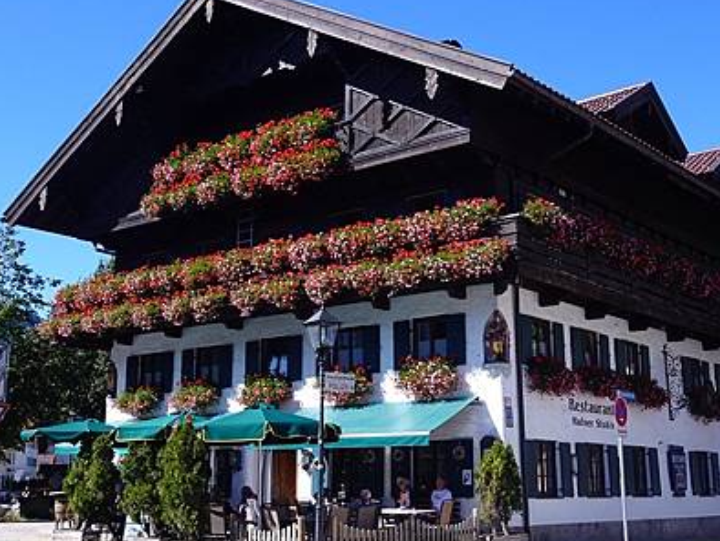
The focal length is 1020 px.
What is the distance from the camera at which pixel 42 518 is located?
35.6 m

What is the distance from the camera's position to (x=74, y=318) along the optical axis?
97.7 feet

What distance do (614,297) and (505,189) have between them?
3665mm

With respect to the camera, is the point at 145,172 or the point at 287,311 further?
the point at 145,172

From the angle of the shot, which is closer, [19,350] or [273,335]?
[273,335]

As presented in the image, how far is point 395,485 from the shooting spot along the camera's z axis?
22685mm

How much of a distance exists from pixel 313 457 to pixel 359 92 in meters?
8.76

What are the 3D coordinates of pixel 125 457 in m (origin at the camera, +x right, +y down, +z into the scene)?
(-4.68, 3.73, 20.36)

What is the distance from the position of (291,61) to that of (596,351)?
417 inches

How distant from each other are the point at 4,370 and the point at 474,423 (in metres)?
10.1

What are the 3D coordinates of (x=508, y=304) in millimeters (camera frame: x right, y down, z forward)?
(3196, 724, 21895)

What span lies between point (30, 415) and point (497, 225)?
24.6 meters

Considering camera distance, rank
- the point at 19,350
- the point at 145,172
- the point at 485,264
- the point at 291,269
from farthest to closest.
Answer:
the point at 19,350
the point at 145,172
the point at 291,269
the point at 485,264

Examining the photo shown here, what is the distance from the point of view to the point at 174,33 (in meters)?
27.5

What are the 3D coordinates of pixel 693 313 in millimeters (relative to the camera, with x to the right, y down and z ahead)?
(8914, 1146, 27250)

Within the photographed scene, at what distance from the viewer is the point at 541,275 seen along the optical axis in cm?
2108

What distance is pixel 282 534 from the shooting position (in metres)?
17.6

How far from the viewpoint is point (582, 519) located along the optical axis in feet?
74.9

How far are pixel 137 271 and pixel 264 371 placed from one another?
5187 millimetres

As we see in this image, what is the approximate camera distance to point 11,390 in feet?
126

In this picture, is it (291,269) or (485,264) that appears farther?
(291,269)

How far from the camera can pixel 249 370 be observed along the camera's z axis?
26.6m

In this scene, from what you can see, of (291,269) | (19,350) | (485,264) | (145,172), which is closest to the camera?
(485,264)
